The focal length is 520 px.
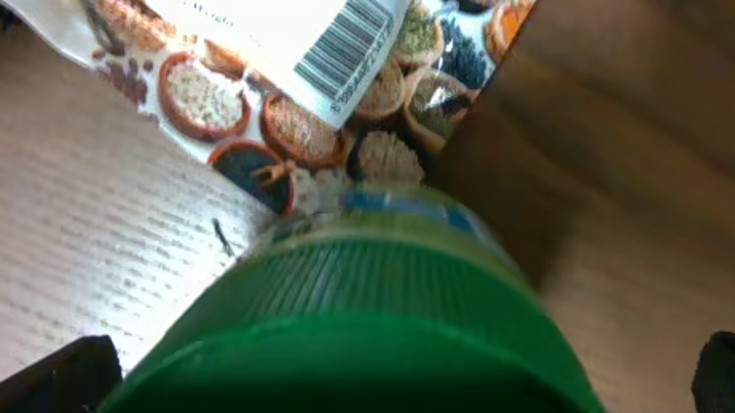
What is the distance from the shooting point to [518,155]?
129mm

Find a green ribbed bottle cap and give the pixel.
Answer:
(362, 370)

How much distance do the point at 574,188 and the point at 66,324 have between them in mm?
142

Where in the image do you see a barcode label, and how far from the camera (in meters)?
(282,26), 0.106 meters

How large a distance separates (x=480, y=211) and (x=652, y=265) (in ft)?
0.16

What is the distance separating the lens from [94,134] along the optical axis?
14.0 cm

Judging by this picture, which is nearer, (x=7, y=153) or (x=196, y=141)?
(x=196, y=141)

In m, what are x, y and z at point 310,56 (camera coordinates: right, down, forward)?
(-0.012, -0.032, 0.110)

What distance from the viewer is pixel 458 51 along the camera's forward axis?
0.12 metres

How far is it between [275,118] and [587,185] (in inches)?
3.11

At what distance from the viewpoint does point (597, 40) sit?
12.3cm

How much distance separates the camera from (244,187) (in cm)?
12.6

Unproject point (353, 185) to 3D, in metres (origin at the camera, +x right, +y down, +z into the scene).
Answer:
(-0.003, -0.005, 0.130)

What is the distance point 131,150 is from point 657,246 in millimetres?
139

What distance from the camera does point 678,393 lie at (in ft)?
0.44

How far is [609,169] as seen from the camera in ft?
0.42

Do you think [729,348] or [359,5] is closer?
[729,348]

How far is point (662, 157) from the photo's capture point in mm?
125

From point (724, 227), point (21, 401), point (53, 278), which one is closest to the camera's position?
point (21, 401)
